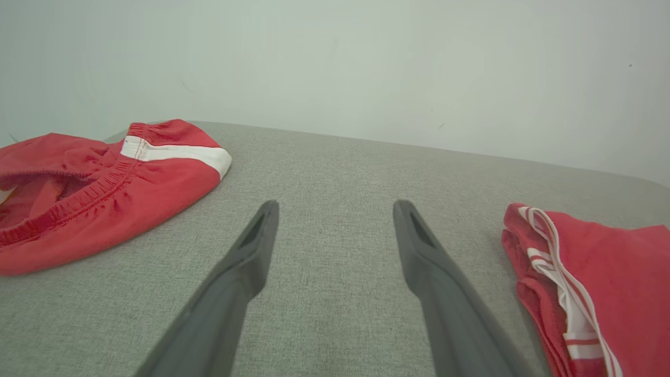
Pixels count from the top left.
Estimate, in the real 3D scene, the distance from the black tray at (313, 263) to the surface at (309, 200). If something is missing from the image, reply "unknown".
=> unknown
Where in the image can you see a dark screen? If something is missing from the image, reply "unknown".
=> unknown
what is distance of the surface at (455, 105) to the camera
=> ~25.2 inches
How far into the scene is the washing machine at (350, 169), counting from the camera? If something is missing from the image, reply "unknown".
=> unknown
